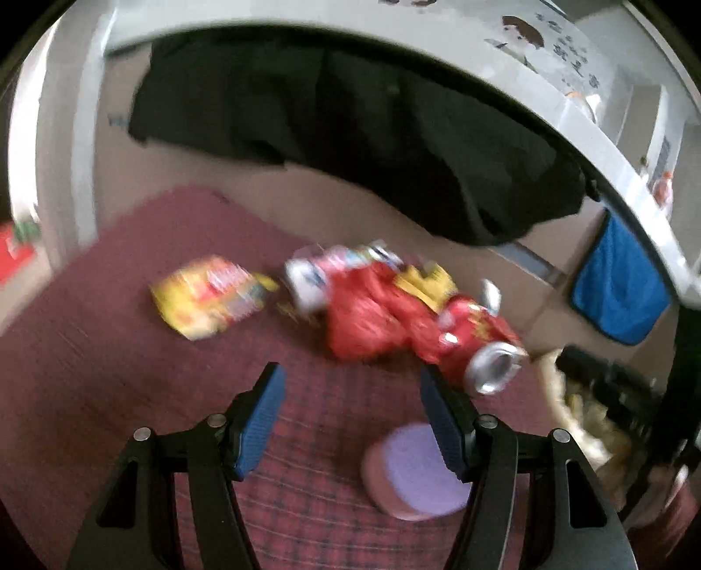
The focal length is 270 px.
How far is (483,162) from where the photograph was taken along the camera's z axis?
234 mm

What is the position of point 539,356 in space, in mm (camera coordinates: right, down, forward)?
(350, 112, 405)

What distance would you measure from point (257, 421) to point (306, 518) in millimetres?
92

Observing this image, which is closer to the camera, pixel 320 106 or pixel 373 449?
pixel 373 449

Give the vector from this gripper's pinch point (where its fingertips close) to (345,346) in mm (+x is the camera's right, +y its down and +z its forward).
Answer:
(-4, 1, 60)

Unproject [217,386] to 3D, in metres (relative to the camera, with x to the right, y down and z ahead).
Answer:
(-0.092, 0.062, 0.162)

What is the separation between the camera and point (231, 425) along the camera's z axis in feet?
0.230

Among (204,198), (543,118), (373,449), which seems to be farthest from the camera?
(204,198)

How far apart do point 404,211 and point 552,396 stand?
12.77 inches

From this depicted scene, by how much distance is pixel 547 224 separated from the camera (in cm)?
28.7

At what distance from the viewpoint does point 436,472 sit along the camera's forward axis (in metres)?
0.132

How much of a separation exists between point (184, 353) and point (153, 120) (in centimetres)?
31.9

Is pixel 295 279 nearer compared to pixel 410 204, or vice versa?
pixel 295 279

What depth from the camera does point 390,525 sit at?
0.123 meters

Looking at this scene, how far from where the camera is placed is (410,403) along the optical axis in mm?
210

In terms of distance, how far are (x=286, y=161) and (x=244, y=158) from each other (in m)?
0.055

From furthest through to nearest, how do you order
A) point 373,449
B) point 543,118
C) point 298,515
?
point 543,118 > point 373,449 > point 298,515

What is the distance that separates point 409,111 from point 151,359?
1.046ft

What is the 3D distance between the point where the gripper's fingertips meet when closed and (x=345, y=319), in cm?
6.2

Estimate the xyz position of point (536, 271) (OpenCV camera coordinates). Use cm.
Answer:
(27.3, -3.7, 33.2)

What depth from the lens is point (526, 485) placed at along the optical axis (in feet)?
0.540

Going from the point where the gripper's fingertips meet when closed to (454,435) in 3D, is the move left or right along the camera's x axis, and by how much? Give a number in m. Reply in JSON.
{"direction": "right", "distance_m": 0.032}

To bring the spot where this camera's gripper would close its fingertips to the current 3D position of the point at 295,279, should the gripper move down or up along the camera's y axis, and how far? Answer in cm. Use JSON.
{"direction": "up", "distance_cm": 5.1}

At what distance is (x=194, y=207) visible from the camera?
28.9cm

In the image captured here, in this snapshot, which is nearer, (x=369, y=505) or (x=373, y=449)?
(x=369, y=505)

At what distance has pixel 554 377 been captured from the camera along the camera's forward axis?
305mm

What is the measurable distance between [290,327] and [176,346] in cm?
10.0
